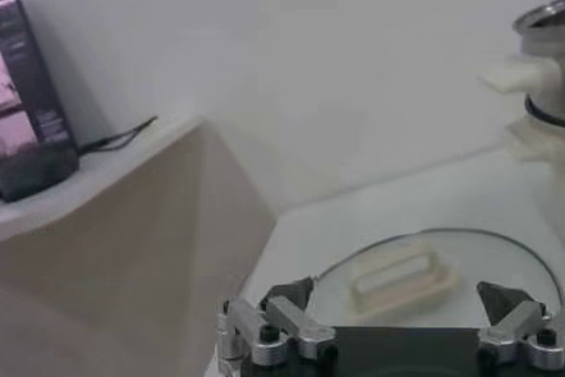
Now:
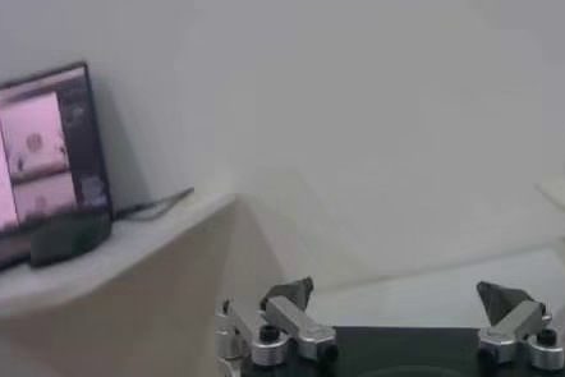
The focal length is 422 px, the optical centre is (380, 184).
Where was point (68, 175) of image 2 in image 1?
[22, 113]
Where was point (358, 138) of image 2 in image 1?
[315, 52]
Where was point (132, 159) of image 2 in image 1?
[87, 92]
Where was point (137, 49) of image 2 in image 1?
out of view
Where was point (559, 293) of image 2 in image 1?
[513, 184]
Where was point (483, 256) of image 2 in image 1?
[446, 159]
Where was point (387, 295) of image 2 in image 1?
[358, 203]
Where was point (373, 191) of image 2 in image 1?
[336, 104]
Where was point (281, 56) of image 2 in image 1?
out of view
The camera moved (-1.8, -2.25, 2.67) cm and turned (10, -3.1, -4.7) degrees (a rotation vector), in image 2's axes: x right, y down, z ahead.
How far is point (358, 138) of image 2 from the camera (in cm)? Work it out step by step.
Same point in image 1: (315, 52)
Lens distortion: small
Without the rotation = (315, 52) rotated by (-10, 3.1, 4.7) degrees = (348, 126)
Shift in y = 126 - 138 = -12 px
Pixels from centre = 126 - 184 = -58 px
Depth = (focal length * move down - pixels from centre * move ahead) / shift = (422 * (-2.25) - (-58) * 2.67) / (-12) = (-949.5 - (-154.86)) / (-12) = -794.64 / (-12) = 66.2 cm
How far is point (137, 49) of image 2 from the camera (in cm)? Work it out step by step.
Same point in image 1: out of view, so can't triangulate
Estimated depth: about 65.4 cm
